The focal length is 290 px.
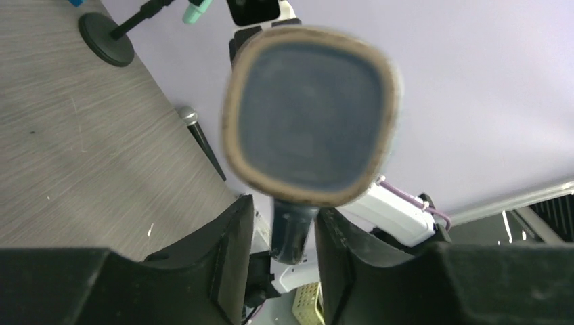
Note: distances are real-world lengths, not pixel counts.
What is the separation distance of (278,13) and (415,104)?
1.735 ft

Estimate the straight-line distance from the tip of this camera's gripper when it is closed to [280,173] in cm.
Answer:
6.6

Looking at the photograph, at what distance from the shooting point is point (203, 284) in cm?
6.1

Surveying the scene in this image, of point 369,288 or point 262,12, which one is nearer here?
point 369,288

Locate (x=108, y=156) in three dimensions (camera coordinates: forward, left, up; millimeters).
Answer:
(494, 303, 12)

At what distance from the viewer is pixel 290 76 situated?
69 mm

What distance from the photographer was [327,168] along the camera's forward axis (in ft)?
0.274

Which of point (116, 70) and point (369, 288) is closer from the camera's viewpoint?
point (369, 288)

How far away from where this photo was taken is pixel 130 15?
0.652 m

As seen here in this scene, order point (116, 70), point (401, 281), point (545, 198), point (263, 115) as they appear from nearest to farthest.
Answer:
point (401, 281) < point (263, 115) < point (116, 70) < point (545, 198)

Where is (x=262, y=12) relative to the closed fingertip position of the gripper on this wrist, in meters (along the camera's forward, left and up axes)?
(0.094, 0.017, 0.144)

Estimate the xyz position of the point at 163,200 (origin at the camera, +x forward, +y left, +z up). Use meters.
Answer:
(0.569, 0.241, -0.072)

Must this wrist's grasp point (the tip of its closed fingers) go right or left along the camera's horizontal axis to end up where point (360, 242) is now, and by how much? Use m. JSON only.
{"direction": "right", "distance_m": 0.024}

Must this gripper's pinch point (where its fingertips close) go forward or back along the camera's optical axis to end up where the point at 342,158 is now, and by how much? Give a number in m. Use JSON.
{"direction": "back", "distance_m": 0.069}

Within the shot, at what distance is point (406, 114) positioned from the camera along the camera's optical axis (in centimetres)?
69.1

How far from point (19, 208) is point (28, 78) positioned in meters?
0.196

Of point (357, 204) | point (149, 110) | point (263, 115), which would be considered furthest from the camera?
point (149, 110)

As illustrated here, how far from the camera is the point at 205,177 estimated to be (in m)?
0.723

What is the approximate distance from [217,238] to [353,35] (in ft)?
2.082

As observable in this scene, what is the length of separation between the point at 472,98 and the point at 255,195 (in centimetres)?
60.7

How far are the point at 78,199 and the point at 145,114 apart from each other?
0.248 m

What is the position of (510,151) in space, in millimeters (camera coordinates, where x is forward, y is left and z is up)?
(704, -543, 29)

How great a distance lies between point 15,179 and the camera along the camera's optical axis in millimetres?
359

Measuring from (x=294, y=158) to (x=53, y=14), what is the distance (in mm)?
634

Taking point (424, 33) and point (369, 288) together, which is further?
point (424, 33)

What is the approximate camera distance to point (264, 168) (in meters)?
0.079

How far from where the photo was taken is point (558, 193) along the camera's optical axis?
710 millimetres
